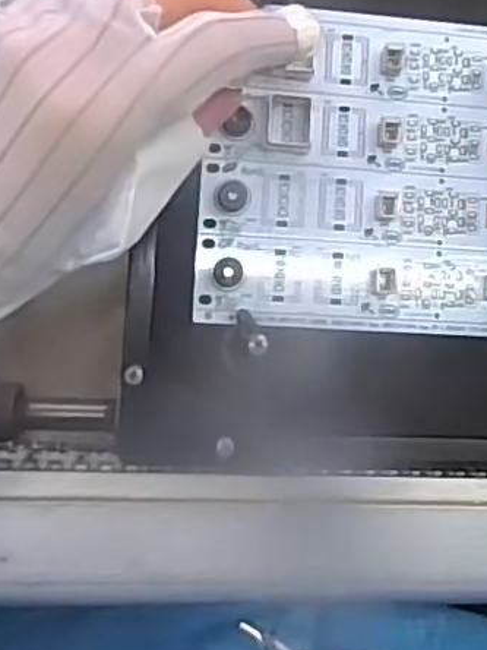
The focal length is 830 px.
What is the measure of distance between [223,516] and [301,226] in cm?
11.6

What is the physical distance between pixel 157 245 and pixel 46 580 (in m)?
0.127

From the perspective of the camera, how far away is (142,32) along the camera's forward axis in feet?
0.758

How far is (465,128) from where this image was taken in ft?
1.090

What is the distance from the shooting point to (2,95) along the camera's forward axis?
0.233 m

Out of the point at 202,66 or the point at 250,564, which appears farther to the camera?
the point at 250,564

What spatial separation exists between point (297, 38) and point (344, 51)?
78 mm

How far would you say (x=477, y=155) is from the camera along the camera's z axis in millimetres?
334

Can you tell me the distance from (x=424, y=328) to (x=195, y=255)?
0.317 ft

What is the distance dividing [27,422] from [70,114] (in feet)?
0.648

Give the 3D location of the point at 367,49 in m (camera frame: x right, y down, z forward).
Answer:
(0.051, -0.113, 0.330)

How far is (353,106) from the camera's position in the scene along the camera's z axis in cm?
33.1

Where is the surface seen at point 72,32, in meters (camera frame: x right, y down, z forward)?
(-0.048, -0.082, 0.230)

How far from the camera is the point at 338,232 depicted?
0.330 metres

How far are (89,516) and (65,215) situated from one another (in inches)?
4.89

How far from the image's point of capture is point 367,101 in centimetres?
33.1

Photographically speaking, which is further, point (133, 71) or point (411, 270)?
point (411, 270)

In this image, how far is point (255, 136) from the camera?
32.7 centimetres

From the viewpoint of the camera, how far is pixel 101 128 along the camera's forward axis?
229mm

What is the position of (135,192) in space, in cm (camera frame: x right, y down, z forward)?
(-3.3, -4.1, 25.5)
